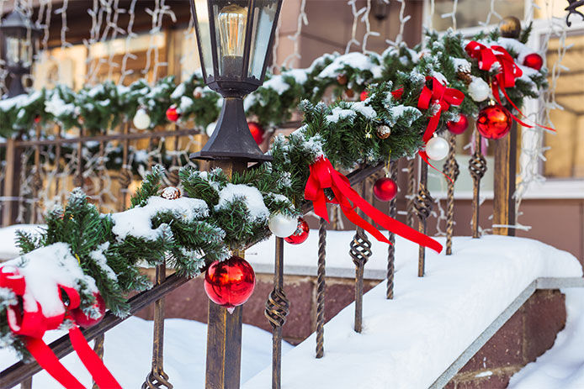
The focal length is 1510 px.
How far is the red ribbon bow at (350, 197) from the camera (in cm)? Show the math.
Edge pixels: (315, 160), (439, 253)
Real size ~ 31.9 cm
Size in pixels = sqrt((439 - 315)**2 + (253 - 160)**2) = 155 px
Depth = focal length * real size / size in pixels = 1510 * 31.9 / 155 = 310.8 cm
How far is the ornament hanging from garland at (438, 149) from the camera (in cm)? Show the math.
Edge pixels: (436, 135), (436, 161)
Real size ~ 5.7 cm
Size in pixels = 161 - 135 = 26 px
Depth = focal length * real size / size in pixels = 1510 * 5.7 / 26 = 331.0 cm
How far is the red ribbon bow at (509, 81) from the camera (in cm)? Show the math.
Edge pixels: (465, 46), (555, 131)
Real size ~ 29.8 cm
Size in pixels = sqrt((555 - 465)**2 + (131 - 46)**2) = 124 px
Depth = focal length * real size / size in pixels = 1510 * 29.8 / 124 = 362.9 cm
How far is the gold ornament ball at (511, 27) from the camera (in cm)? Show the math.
Edge pixels: (510, 15), (510, 38)
Real size ~ 5.7 cm
Size in pixels = 38 - 15 = 23 px
Depth = focal length * real size / size in pixels = 1510 * 5.7 / 23 = 374.2 cm
